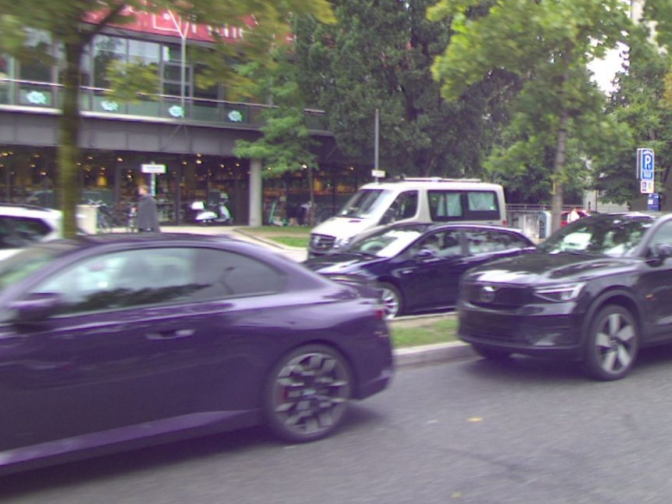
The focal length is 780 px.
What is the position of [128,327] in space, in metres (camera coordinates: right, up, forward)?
(-1.18, -0.41, 4.84)

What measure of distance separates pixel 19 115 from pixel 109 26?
82.2 feet

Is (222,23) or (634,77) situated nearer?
(222,23)

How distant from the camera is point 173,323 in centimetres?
498

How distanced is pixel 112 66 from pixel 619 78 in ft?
160

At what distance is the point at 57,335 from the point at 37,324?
0.12m

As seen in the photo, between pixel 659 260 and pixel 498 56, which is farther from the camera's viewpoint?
pixel 498 56

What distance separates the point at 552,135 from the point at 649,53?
1924 mm

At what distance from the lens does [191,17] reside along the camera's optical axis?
7.69 meters

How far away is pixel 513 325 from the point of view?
23.5 ft

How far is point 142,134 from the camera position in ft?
109

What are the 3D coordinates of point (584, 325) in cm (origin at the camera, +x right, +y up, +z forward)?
(228, -66, 689)

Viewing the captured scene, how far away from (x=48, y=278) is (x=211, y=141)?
99.5 feet

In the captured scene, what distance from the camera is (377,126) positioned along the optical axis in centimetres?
2672

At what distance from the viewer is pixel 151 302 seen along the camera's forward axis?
232 inches

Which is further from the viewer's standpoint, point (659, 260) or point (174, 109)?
point (174, 109)

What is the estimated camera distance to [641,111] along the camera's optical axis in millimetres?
38408

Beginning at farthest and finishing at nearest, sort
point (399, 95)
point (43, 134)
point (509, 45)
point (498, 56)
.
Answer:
point (43, 134), point (399, 95), point (498, 56), point (509, 45)

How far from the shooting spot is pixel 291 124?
30556 millimetres

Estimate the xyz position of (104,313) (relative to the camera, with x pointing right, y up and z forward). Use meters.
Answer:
(-1.31, -0.33, 4.82)

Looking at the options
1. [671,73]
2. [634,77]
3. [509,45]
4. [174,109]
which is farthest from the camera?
[634,77]

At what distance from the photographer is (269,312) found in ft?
17.5

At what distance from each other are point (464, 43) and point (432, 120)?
1746 cm
